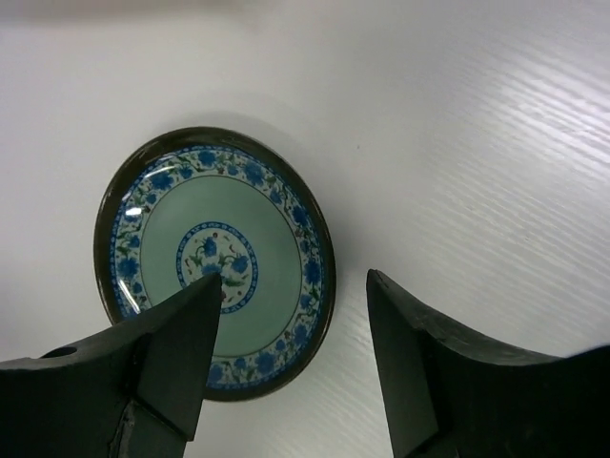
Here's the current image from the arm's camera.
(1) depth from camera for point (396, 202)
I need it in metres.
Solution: The depth is 0.18 metres.
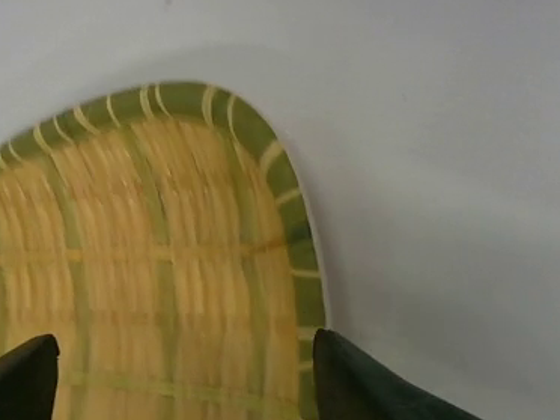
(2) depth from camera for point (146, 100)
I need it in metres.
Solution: The depth is 0.19 metres.
